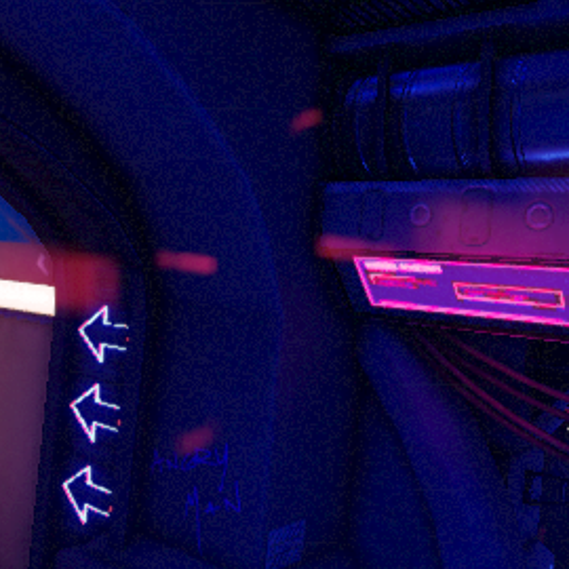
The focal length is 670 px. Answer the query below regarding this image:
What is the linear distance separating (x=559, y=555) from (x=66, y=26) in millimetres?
22721

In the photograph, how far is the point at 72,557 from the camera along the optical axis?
443 inches

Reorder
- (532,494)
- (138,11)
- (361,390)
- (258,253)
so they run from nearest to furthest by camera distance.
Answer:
(138,11) < (258,253) < (361,390) < (532,494)

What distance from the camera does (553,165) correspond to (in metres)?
8.86

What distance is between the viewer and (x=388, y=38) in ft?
31.1

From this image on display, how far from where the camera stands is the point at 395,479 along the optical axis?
37.2ft

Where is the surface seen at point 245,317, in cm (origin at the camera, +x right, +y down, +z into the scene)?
(-61, 48, 1020)

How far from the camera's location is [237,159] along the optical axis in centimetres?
872

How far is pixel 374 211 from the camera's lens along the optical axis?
9678 millimetres

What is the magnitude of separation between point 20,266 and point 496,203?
9.64 m

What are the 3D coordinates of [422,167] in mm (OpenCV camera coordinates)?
(1998, -1729, 9890)

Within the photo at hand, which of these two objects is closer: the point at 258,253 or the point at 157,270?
the point at 258,253

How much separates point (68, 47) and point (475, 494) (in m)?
8.51

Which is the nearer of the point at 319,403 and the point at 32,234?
the point at 319,403

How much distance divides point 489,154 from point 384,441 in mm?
5144

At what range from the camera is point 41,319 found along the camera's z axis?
14.1 m

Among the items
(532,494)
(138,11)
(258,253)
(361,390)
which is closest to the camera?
(138,11)

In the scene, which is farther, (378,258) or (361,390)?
(361,390)

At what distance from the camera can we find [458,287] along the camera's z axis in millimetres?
9471

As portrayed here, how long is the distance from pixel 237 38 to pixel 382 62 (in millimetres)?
2293

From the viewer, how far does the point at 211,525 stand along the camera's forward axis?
408 inches

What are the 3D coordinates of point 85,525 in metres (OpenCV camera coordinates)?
(-3.55, 4.25, 12.00)

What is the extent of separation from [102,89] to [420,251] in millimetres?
4751
